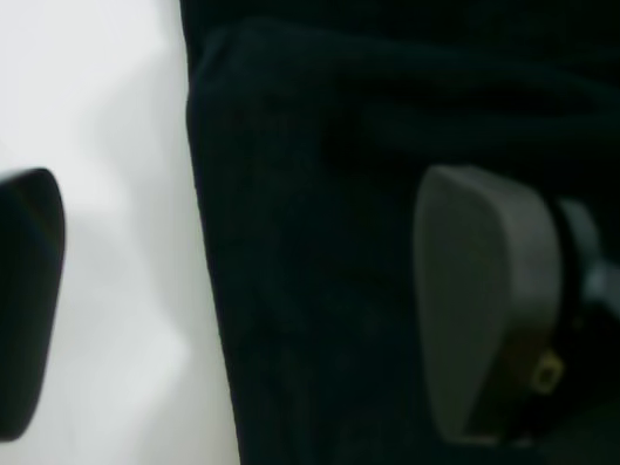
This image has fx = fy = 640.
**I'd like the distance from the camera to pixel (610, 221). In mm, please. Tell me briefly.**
Looking through the camera, pixel (610, 221) is about 160 mm away.

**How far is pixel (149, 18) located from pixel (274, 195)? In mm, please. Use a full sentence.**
A straight line from pixel (149, 18) to pixel (274, 195) would be 71 mm long.

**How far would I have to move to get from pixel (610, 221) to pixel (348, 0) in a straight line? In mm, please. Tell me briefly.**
Between pixel (610, 221) and pixel (348, 0), the distance is 95 mm.

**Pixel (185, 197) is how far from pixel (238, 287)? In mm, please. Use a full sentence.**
Measured point to point, pixel (238, 287) and pixel (185, 197) are 35 mm apart.

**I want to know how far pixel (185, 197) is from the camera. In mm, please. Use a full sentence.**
From where the picture was taken, pixel (185, 197) is about 193 mm away.

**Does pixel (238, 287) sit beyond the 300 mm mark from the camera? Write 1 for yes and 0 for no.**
0

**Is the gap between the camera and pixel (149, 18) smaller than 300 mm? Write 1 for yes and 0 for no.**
1

